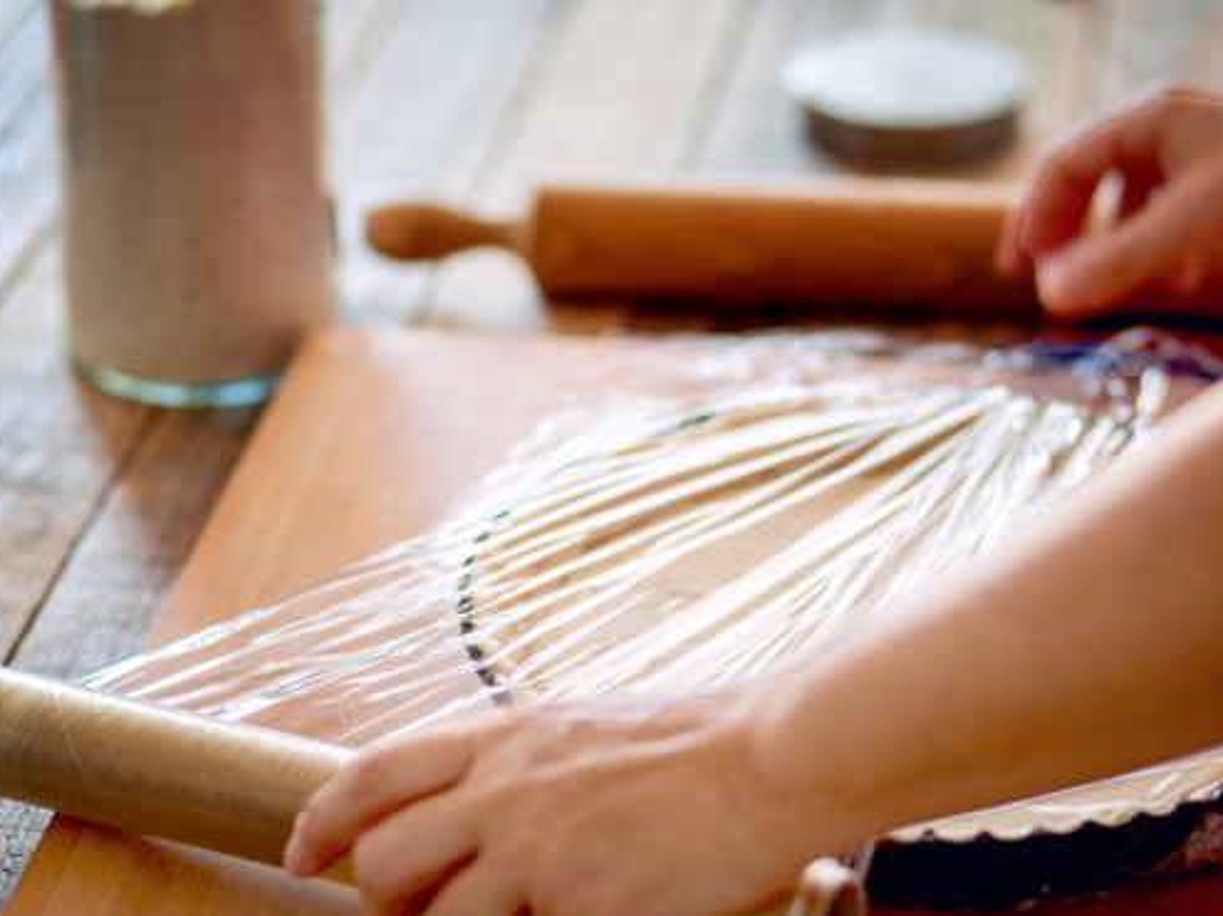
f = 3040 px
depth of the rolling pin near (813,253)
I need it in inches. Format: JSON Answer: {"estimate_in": 44.3}
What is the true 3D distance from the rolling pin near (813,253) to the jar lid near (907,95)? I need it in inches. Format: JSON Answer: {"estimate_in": 7.3}
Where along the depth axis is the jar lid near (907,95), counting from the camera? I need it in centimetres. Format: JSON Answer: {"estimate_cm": 128.5}
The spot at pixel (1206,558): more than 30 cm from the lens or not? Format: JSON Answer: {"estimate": true}
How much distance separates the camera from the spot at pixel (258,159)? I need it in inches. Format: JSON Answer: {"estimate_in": 41.0}
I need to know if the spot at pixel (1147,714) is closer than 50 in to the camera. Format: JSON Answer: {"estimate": true}
